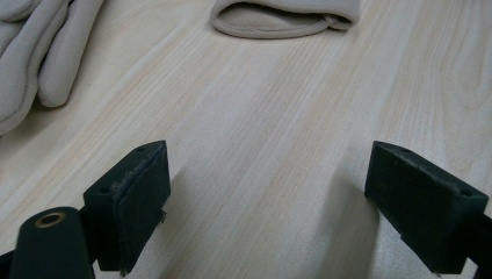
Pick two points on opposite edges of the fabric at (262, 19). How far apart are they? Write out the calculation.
True span ≈ 8.5 cm
Opposite edges: (210, 19), (357, 19)
Span in pixels = 357 − 210 = 147 px
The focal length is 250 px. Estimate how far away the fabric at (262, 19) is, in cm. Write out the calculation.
Distance = focal length × true span / span in pixels = 250 × 8.5 / 147 = 14.5 cm
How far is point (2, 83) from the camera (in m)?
0.104
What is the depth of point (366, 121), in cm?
11.9
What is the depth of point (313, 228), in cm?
9.6
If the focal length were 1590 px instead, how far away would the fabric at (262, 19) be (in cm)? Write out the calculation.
Distance = focal length × true span / span in pixels = 1590 × 8.5 / 147 = 91.9 cm
